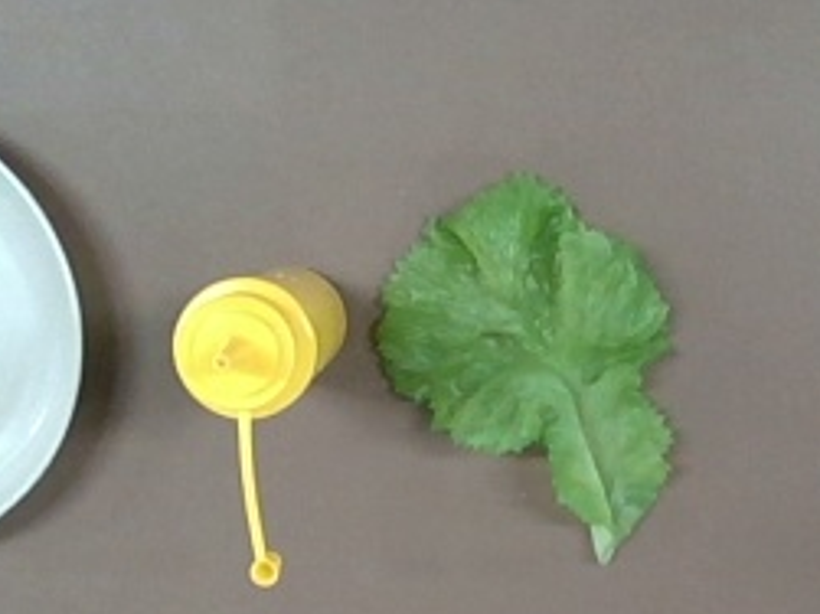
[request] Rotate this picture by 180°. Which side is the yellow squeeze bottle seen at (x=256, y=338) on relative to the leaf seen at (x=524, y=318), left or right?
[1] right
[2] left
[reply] 1
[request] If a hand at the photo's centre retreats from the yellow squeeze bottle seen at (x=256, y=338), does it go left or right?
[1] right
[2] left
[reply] 1
